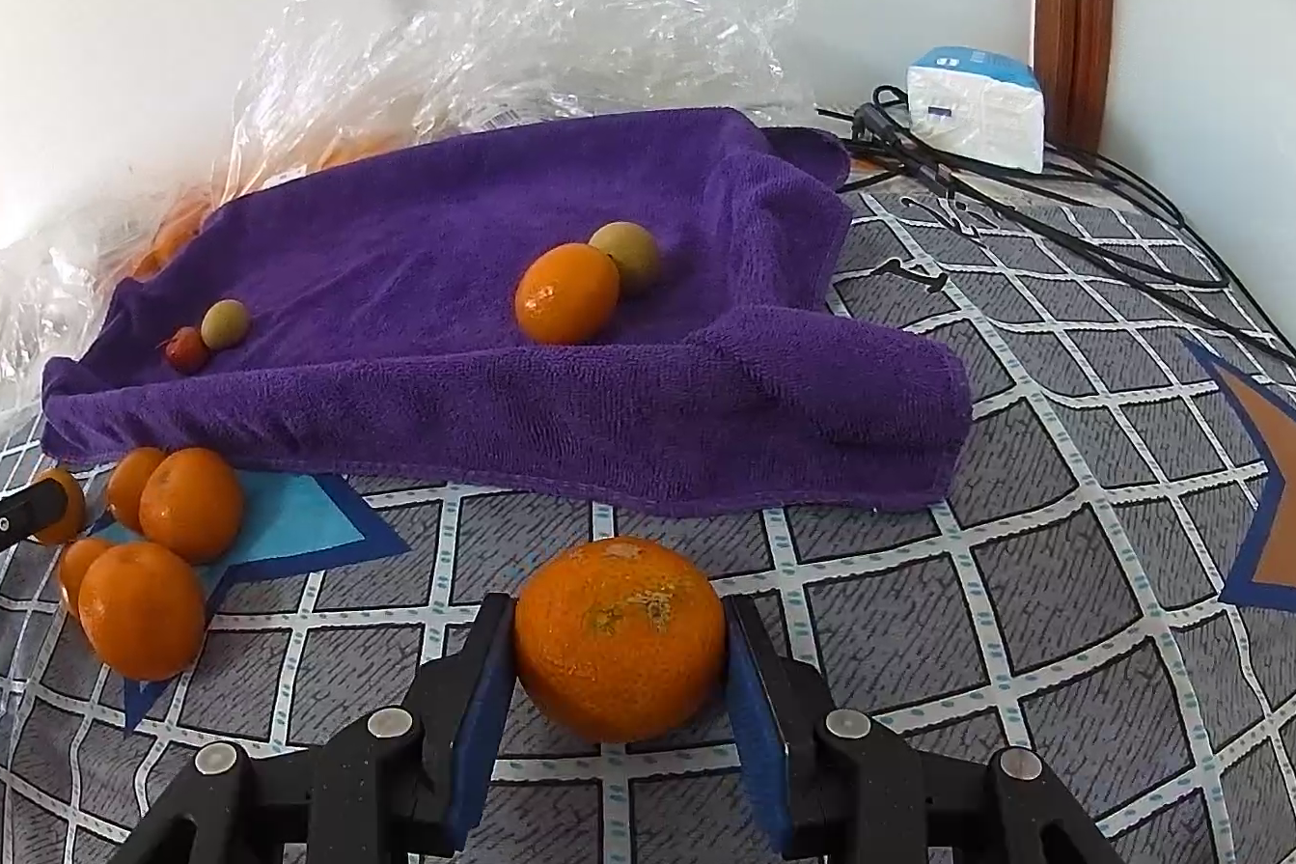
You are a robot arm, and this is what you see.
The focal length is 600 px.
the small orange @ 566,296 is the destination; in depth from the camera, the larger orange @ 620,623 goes farther
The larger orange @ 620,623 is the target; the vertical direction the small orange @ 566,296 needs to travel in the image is down.
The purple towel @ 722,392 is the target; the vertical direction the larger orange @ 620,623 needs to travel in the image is up.
